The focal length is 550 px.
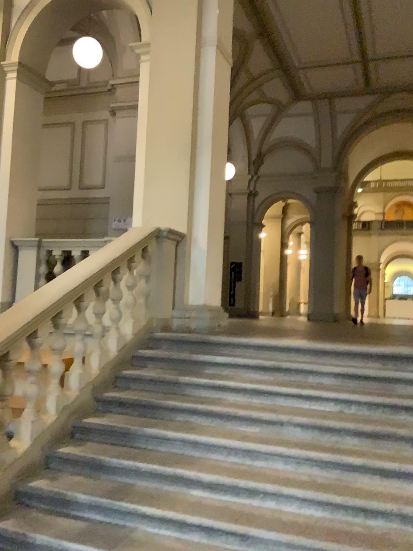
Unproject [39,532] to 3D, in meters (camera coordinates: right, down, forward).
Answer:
(-0.95, 1.45, 3.13)

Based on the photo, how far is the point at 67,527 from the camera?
3166 mm

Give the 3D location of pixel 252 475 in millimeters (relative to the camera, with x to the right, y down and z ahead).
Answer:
(280, 1230, 3416)

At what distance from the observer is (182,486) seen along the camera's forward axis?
3.41 m

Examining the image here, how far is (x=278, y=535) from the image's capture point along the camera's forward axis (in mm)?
3008

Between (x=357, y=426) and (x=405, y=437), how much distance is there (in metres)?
0.31

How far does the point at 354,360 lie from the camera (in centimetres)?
456

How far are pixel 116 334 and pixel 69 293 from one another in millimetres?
864

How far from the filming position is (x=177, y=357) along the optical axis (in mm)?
4892

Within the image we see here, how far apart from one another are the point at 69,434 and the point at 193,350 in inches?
56.7

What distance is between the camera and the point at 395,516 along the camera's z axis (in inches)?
119

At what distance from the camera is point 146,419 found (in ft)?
13.2

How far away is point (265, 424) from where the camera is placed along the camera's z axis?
391 centimetres

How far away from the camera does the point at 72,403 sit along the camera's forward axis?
13.6 feet

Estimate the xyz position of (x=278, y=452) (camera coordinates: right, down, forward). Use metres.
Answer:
(0.46, 1.15, 3.60)

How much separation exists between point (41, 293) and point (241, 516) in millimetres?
1969

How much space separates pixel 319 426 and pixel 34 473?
1928 millimetres
